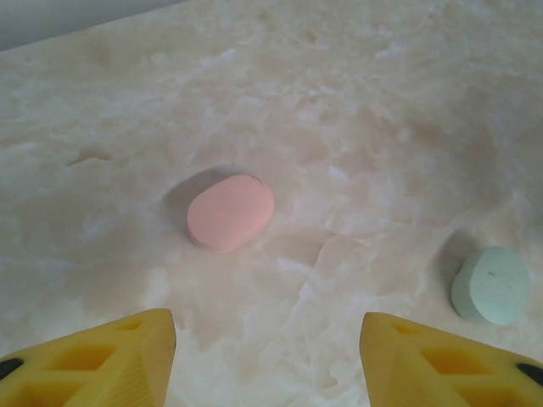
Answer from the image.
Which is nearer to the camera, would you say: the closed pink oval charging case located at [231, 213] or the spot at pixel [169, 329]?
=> Going with the spot at pixel [169, 329].
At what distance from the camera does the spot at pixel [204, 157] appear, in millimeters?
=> That's 250 mm.
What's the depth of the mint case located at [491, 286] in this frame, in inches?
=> 8.9 in from the camera.
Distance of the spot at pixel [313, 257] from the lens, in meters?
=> 0.237 m, roughly.
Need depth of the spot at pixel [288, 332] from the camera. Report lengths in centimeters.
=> Looks like 21.5 cm.
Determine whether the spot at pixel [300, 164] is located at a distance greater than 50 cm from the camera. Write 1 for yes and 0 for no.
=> 0
